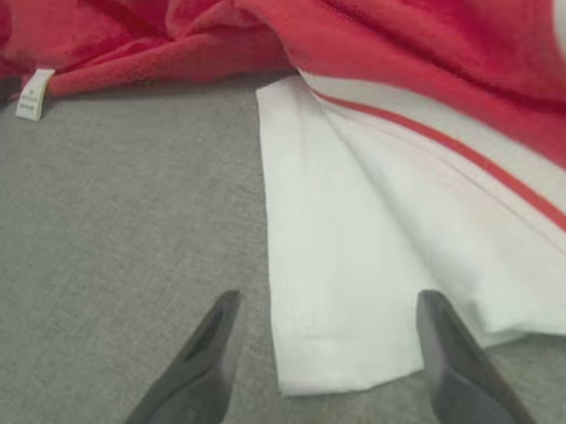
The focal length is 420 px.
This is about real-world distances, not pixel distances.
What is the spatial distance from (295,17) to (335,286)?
0.107 meters

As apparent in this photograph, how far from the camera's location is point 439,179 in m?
0.131

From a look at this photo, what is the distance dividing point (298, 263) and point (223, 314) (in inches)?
2.18

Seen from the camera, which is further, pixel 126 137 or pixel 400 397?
pixel 126 137

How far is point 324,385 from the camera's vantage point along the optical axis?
122mm

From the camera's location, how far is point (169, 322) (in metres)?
0.160

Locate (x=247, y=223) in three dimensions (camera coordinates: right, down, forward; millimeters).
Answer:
(-15, 5, 175)

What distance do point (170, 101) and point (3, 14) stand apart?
12.6 centimetres

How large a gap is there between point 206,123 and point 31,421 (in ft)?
0.510

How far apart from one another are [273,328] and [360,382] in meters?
0.034

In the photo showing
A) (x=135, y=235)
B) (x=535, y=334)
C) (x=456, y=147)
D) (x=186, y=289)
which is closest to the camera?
(x=535, y=334)

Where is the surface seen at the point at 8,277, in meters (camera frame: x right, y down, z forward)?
(-0.131, 0.032, 0.207)

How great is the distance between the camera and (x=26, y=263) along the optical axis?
209mm

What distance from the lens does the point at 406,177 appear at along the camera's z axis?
138 millimetres

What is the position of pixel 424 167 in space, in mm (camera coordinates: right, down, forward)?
(46, -15, 138)

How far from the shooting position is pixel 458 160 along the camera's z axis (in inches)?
5.22

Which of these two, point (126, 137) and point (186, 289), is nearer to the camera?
point (186, 289)

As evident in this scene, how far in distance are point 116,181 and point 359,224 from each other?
13.7 centimetres

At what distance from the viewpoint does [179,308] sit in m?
0.163

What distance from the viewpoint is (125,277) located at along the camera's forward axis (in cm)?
18.2

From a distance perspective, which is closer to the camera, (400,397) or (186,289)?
(400,397)

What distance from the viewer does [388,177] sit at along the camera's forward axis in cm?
14.4

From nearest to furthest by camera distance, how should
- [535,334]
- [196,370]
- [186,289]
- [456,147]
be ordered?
1. [196,370]
2. [535,334]
3. [456,147]
4. [186,289]
